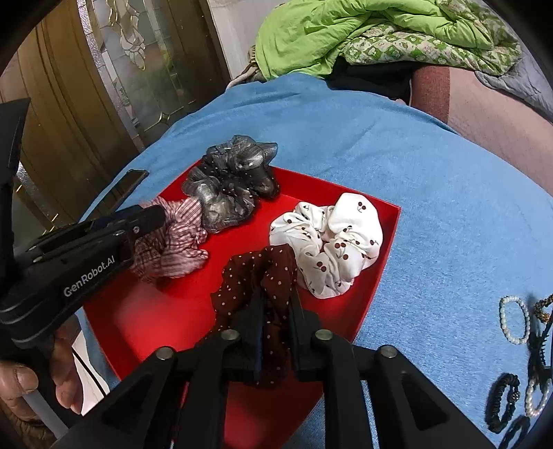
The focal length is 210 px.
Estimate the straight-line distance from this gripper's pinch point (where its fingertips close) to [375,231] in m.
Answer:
0.081

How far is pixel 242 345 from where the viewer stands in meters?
0.076

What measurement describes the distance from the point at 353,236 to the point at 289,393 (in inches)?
4.56

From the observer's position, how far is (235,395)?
118mm

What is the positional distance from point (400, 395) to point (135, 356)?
0.194 meters

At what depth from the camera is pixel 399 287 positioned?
0.483ft

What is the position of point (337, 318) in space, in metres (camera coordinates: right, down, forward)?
(0.046, 0.058, 0.140)

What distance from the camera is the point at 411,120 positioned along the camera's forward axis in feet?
1.057

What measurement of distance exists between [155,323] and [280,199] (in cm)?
17.2

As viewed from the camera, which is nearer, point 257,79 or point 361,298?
point 361,298

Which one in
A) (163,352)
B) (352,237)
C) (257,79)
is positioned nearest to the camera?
(163,352)

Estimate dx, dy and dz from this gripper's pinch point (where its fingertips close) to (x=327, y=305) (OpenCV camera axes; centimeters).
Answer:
(3.9, 1.3, 1.8)

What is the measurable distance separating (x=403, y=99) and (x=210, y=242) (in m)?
0.598

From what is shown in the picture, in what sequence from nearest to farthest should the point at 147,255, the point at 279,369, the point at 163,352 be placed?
the point at 163,352
the point at 279,369
the point at 147,255

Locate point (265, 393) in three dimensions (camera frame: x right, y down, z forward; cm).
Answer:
(-0.5, 10.7, 11.6)

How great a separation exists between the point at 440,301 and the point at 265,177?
19.2cm

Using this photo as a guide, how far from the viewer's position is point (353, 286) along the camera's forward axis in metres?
0.150

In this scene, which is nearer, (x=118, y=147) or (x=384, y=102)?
(x=384, y=102)

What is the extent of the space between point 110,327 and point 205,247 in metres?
0.134

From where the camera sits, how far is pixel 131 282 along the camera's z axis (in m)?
0.185

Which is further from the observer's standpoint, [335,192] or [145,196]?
[145,196]

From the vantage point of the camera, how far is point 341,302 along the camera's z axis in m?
0.146

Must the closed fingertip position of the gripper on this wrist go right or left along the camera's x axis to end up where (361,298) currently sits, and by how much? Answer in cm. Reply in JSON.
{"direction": "right", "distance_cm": 6.3}

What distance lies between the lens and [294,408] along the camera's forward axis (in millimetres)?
105

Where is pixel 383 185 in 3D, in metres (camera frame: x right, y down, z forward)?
(0.129, -0.060, 0.218)

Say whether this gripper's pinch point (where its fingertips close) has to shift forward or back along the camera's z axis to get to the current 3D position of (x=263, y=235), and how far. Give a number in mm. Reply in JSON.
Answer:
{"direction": "forward", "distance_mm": 65}

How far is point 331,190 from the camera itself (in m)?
0.181
